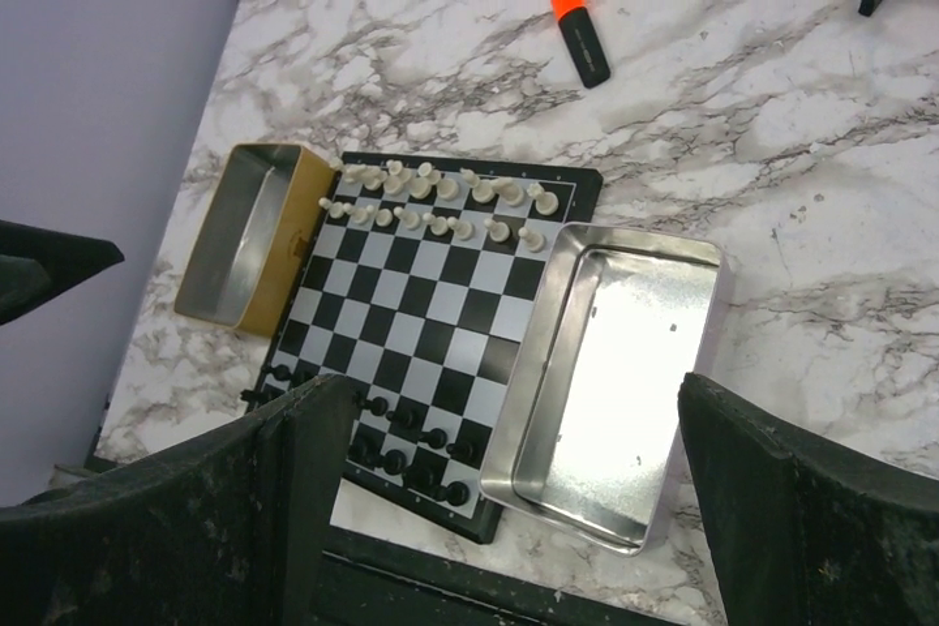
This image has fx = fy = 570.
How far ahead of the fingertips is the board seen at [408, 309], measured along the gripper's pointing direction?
Close to 224 mm.
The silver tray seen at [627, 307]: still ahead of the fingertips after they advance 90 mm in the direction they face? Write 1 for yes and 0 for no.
1
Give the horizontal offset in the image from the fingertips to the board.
96 mm to the left, more or less.
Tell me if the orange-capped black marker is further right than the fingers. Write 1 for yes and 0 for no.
1
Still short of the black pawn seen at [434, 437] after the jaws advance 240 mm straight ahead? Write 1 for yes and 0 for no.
0
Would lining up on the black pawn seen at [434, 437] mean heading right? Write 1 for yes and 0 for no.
0
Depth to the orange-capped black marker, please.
460 mm.
